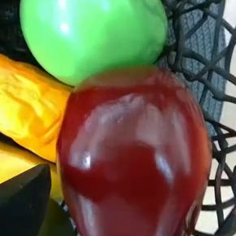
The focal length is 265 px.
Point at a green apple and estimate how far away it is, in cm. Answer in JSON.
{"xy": [88, 25], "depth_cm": 11.8}
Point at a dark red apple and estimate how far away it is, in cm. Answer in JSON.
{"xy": [133, 160], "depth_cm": 10.1}
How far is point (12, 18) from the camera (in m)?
0.176
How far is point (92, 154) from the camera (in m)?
0.103
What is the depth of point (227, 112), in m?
0.215
